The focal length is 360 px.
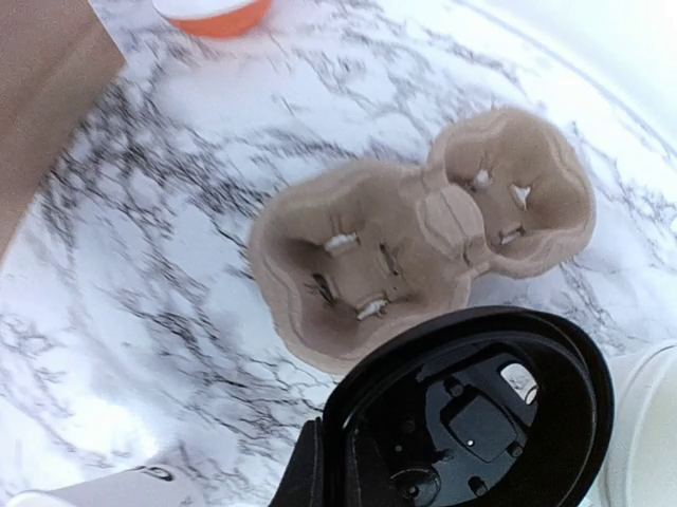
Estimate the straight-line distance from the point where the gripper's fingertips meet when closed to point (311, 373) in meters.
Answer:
0.12

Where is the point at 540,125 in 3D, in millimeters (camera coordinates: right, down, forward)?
(140, -84, 206)

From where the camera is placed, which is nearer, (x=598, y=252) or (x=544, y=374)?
(x=544, y=374)

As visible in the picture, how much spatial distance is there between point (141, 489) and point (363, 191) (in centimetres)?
20.4

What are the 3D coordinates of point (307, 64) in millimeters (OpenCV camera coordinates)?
(-19, -155, 277)

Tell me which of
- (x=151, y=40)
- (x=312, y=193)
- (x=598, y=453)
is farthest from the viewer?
(x=151, y=40)

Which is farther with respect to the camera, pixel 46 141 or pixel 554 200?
pixel 46 141

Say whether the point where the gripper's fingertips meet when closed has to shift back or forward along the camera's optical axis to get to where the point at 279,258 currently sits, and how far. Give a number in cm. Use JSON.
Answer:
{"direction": "forward", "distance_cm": 9.9}

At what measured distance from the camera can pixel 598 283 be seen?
22.4 centimetres

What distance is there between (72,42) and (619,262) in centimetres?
48.1

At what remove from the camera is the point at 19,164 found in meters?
0.22

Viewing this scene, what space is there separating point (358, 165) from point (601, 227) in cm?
20.6

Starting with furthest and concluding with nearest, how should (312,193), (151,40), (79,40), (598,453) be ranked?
1. (151,40)
2. (79,40)
3. (312,193)
4. (598,453)

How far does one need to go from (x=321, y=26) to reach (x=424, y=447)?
1.083 ft

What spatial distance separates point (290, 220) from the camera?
194 millimetres

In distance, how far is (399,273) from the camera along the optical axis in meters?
0.22

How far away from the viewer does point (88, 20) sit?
0.716 ft

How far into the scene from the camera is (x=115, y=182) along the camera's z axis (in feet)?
0.83

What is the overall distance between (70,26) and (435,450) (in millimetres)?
357

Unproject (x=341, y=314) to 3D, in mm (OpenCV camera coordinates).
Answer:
(7, 38, 215)

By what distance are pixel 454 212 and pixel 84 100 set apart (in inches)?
12.66

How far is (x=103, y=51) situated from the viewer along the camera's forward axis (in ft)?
0.83

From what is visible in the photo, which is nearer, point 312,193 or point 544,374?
point 544,374

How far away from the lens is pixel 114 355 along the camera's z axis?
217mm

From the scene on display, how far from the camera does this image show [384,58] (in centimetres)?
27.8

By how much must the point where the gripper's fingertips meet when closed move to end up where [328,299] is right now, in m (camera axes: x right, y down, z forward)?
(-0.002, -0.023, 0.124)

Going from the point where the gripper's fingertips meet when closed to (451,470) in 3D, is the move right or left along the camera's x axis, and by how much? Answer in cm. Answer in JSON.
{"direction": "right", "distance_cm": 3.3}
